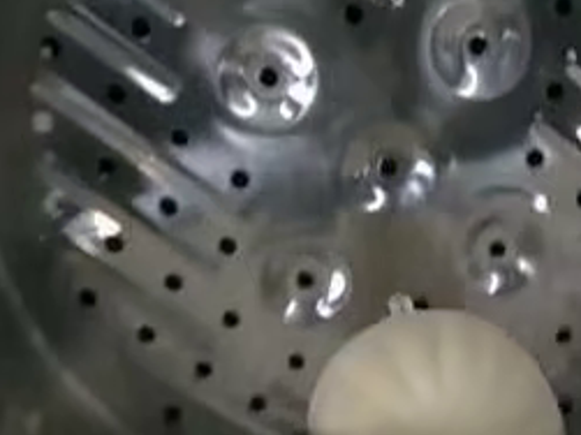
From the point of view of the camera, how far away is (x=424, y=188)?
27.1 centimetres

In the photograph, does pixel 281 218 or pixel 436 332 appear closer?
pixel 436 332

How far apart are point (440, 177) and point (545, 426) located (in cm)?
9.7

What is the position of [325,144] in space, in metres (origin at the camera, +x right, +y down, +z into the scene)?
(0.013, -0.025, 0.270)

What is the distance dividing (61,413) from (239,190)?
0.10 metres

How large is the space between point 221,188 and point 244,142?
1.9cm

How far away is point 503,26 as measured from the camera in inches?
10.04

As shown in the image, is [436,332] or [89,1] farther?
[89,1]

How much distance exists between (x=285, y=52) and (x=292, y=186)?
0.152 ft

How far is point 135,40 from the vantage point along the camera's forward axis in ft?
0.88

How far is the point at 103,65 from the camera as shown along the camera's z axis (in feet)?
0.89

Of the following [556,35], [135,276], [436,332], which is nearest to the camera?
[436,332]

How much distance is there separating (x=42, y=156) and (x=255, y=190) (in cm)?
7.3

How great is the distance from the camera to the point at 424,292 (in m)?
0.28

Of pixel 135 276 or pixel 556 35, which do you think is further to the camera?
pixel 135 276

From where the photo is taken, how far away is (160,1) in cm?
26.5

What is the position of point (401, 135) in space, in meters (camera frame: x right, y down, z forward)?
(0.040, -0.029, 0.267)

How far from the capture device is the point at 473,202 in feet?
0.89

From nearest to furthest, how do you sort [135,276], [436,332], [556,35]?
[436,332]
[556,35]
[135,276]

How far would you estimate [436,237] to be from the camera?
0.901 ft

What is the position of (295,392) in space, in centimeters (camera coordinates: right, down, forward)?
(0.3, 6.8, 29.2)

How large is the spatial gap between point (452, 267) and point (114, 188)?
124mm

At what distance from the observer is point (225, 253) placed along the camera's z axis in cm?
28.4
